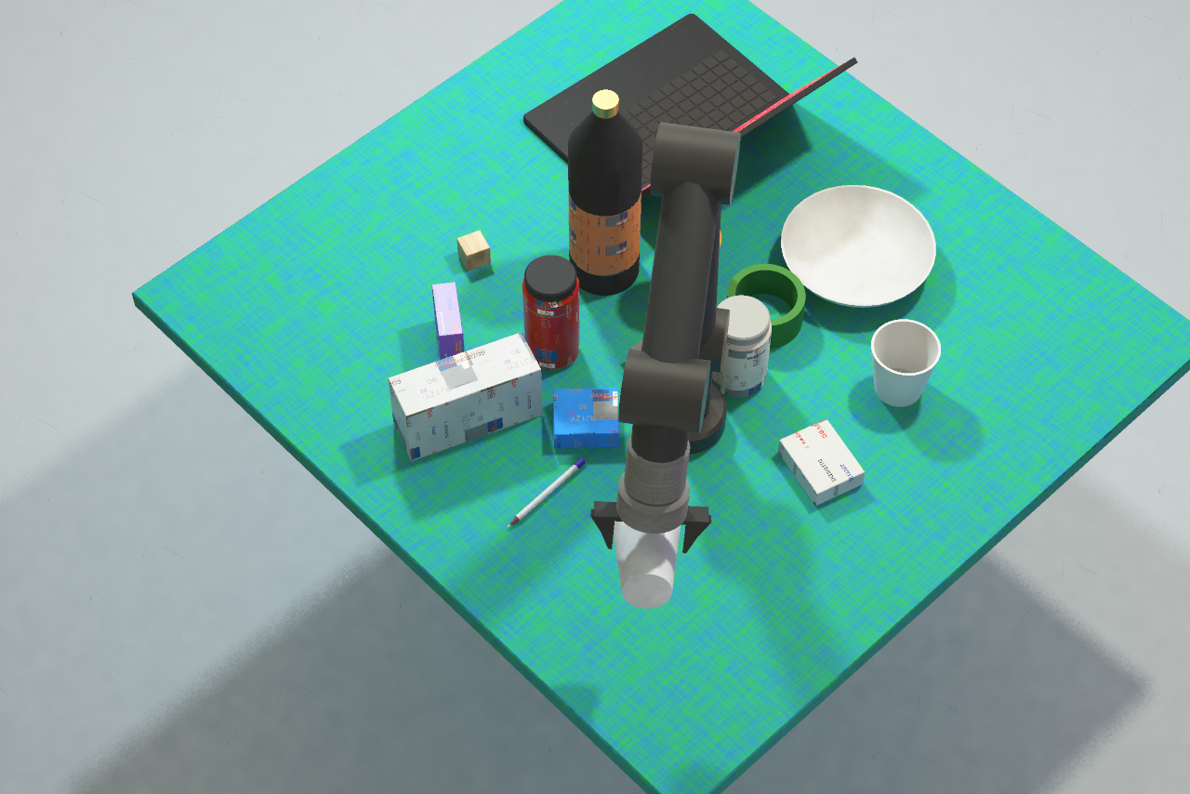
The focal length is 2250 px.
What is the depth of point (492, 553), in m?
2.60
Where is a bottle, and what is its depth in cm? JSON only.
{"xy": [604, 198], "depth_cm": 265.8}
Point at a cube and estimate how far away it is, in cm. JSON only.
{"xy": [473, 250], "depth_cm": 281.2}
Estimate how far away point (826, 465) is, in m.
2.63
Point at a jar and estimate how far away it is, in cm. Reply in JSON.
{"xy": [551, 311], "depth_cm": 264.3}
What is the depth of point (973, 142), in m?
3.81
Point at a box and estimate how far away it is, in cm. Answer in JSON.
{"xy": [447, 320], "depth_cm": 269.9}
